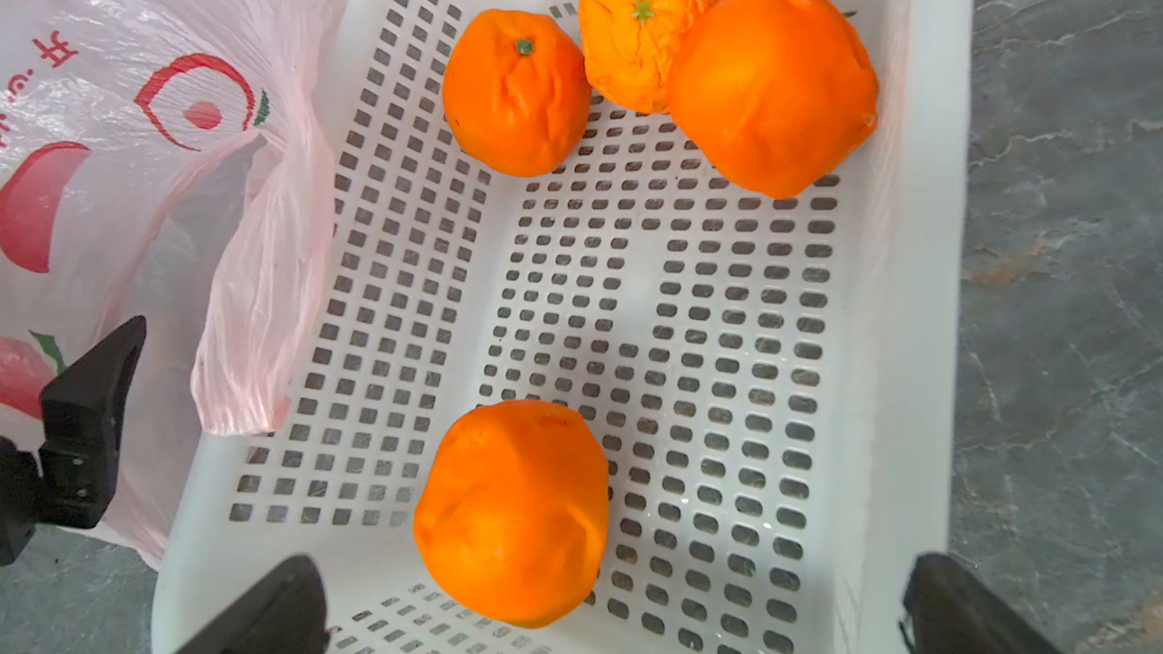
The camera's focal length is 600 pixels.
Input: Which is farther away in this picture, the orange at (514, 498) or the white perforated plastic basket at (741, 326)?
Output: The white perforated plastic basket.
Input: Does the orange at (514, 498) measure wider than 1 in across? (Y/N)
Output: Y
